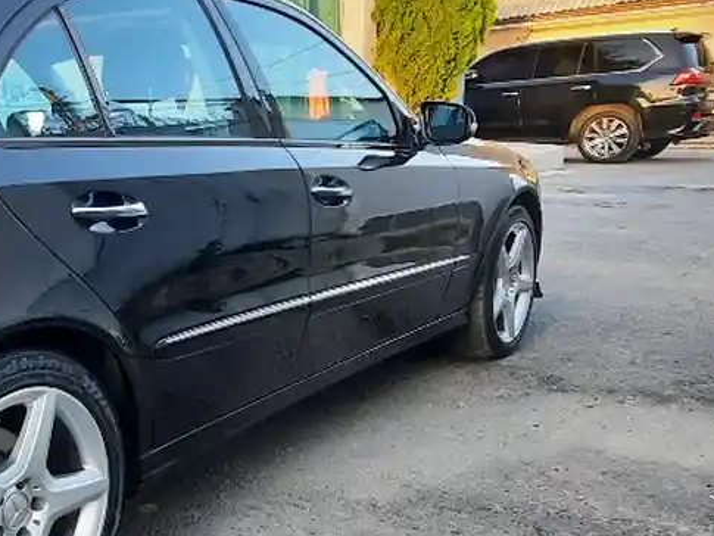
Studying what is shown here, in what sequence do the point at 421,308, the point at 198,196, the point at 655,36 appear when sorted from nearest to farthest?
the point at 198,196 < the point at 421,308 < the point at 655,36

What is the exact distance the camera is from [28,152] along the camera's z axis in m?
2.01

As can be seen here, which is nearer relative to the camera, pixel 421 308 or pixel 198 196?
pixel 198 196

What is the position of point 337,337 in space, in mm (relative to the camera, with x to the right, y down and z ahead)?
(-80, 216, 3185)

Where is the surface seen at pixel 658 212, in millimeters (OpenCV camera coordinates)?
(2422, -452, 9746)

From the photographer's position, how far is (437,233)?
380 centimetres

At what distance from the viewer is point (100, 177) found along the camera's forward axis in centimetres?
217

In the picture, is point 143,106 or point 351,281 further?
point 351,281

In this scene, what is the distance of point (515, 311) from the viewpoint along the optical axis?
15.3ft

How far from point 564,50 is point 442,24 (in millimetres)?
3478

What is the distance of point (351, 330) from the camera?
326 centimetres

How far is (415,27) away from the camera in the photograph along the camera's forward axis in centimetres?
1336

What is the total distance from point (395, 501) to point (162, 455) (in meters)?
0.81

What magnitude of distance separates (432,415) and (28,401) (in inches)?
79.2

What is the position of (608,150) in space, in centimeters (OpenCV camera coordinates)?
(332, -163, 1597)

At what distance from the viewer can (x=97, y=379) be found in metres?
2.18

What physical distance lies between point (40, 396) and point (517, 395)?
2400 millimetres

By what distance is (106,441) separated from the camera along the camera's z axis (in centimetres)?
217

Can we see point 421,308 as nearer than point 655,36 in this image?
Yes

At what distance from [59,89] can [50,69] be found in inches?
1.9

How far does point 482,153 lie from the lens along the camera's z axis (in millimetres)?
4394

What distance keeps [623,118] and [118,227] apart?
14368mm

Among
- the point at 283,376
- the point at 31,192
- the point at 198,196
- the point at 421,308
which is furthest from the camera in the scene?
the point at 421,308
